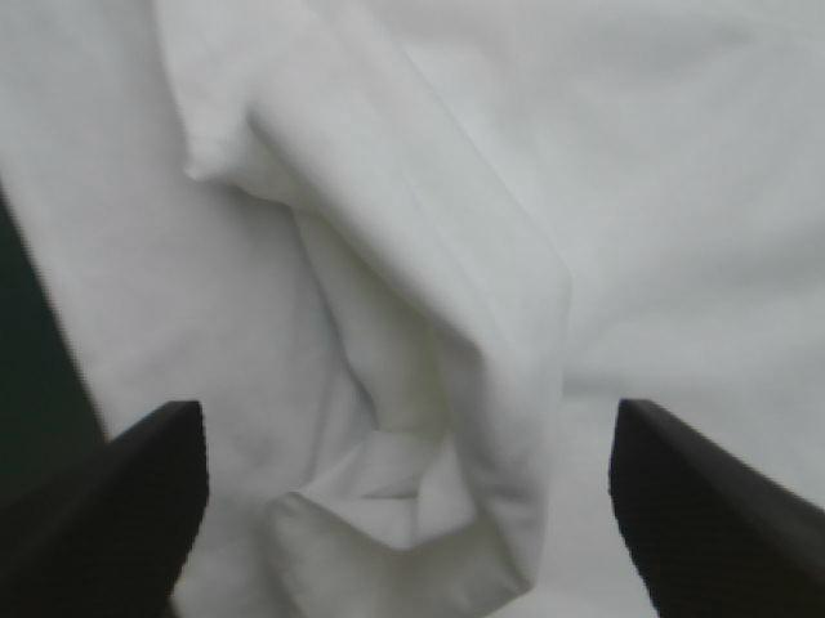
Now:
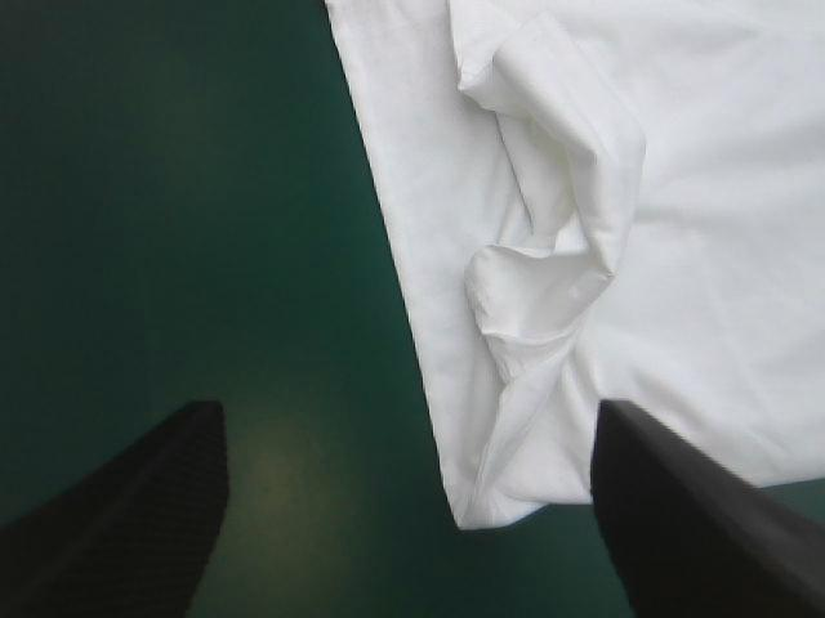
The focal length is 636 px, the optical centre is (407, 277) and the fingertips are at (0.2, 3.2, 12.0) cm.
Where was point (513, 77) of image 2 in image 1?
[299, 167]
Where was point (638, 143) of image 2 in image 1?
[559, 294]
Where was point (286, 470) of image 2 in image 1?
out of view
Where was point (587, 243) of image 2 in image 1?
[475, 509]
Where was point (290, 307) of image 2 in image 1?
out of view
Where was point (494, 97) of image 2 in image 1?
[270, 183]
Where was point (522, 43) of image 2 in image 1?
[307, 85]
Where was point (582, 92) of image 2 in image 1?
[444, 202]
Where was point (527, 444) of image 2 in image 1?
out of view
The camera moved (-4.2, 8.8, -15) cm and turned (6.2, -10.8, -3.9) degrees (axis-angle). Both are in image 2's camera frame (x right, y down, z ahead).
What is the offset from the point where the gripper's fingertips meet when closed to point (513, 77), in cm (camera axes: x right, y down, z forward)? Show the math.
Same point in image 1: (299, 167)
Lens distortion: small
With the camera's turn undone = (299, 167) rotated by (-6.2, 10.8, 3.9) degrees = (426, 235)
Shift in y = 235 - 77 = 158 px
Pixels from centre = 235 - 277 = -42 px
Depth = (focal length * move down - pixels from centre * move ahead) / shift = (636 * 8.8 - (-42) * (-15)) / 158 = (5596.8 - 630) / 158 = 4966.8 / 158 = 31.4 cm
Right of the camera = (x - centre x) * depth / focal length = (513 - 407) * 31.4 / 636 = 5.2 cm
Down from the camera = (y - centre y) * depth / focal length = (77 - 277) * 31.4 / 636 = -9.9 cm
Offset = (right, down, depth) - fingertips = (5.2, -9.9, 31.4) - (0.2, 3.2, 12.0) = (5.0, -13.1, 19.4) cm
Between the fingers? no
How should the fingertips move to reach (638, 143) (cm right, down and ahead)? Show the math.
Same point in image 1: (559, 294)
Lens distortion: small
With the camera's turn undone = (559, 294) rotated by (-6.2, 10.8, 3.9) degrees = (692, 382)
Shift in y = 382 - 143 = 239 px
Pixels from centre = 382 - 277 = 105 px
Depth = (focal length * move down - pixels from centre * move ahead) / shift = (636 * 8.8 - 105 * (-15)) / 239 = (5596.8 - (-1575)) / 239 = 7171.8 / 239 = 30.0 cm
Right of the camera = (x - centre x) * depth / focal length = (638 - 407) * 30.0 / 636 = 10.9 cm
Down from the camera = (y - centre y) * depth / focal length = (143 - 277) * 30.0 / 636 = -6.3 cm
Offset = (right, down, depth) - fingertips = (10.9, -6.3, 30.0) - (0.2, 3.2, 12.0) = (10.7, -9.5, 18.0) cm
Between the fingers? no
